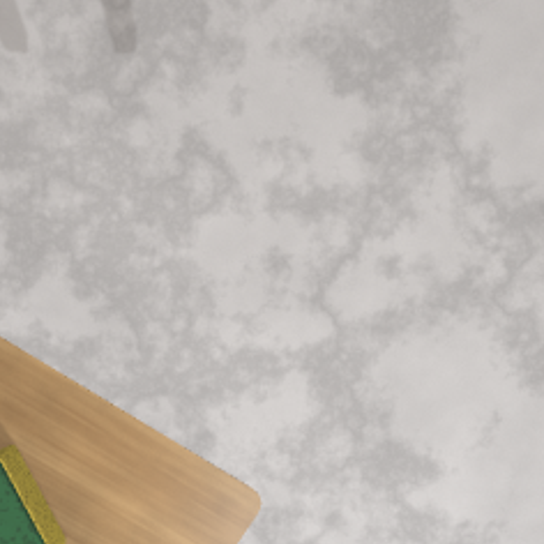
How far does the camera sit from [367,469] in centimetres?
34.8

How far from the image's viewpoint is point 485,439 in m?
0.357

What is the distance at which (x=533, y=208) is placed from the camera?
1.172 ft

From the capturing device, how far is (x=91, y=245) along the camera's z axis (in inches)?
12.85

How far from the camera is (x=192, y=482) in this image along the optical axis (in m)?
0.335
